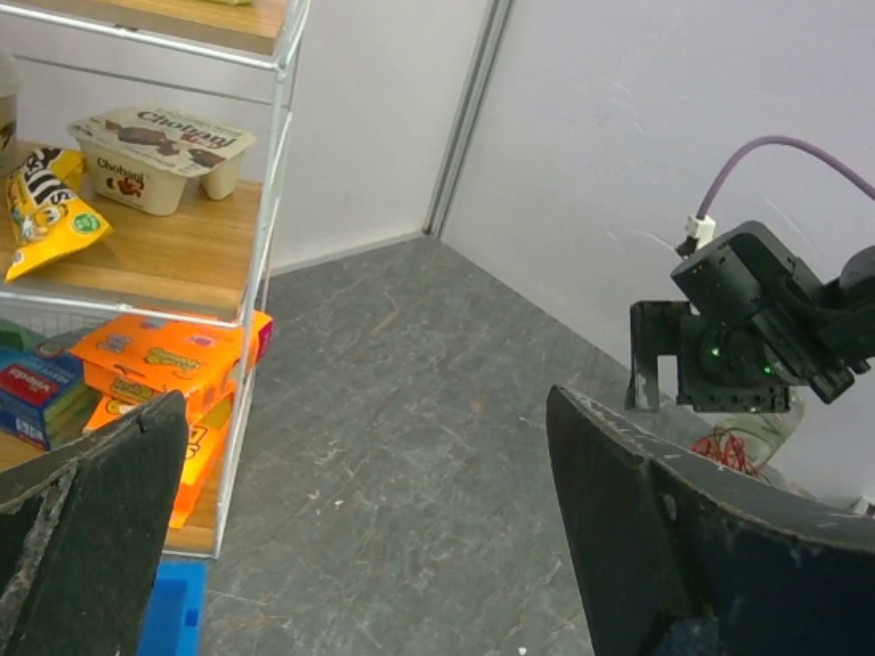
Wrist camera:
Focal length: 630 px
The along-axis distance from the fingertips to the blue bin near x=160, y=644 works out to 2.8 cm.
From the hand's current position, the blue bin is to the left.
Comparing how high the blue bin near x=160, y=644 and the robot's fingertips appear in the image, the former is lower.
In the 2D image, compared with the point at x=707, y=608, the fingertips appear higher.
